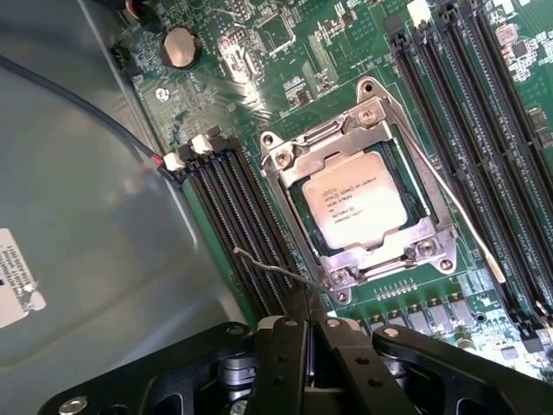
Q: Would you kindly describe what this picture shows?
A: The picture shows a green motherboard in a grey metal case, with a processor held in a metal frame between two banks of dark memory slots, and a black gripper at the bottom edge.
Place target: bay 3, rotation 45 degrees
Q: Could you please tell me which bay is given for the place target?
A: The place target is given as bay 3.
Q: what is distance of the cpu at [349, 203] to the camera
A: 171 mm
Q: How far away from the viewer does pixel [109, 161] sit?
A: 169 mm
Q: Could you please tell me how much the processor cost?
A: I'm afraid the photo can't show what the processor cost, so I can't tell.
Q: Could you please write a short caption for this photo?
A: A black gripper reaches over a green circuit board with a silver processor in its socket.
